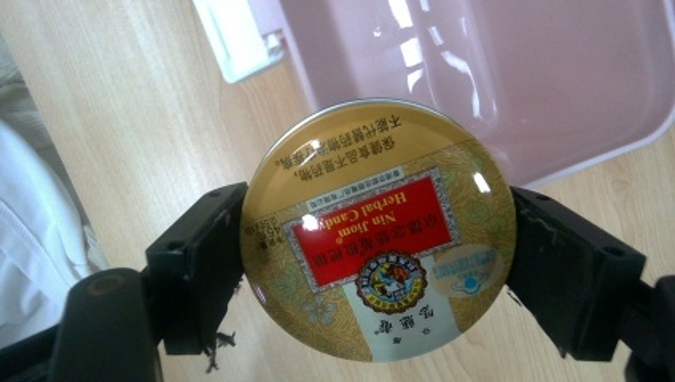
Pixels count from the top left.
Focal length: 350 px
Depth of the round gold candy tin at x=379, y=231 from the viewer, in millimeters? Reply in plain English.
It's roughly 80 millimetres from the lens.
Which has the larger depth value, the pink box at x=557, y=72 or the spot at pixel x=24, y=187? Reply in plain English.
The farther one is the spot at pixel x=24, y=187.
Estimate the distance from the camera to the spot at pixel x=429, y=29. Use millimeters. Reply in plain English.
Maybe 256 millimetres.
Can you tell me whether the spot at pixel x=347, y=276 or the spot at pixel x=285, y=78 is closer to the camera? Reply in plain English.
The spot at pixel x=347, y=276, by the look of it.
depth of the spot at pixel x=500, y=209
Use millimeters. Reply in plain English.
Roughly 80 millimetres from the viewpoint.
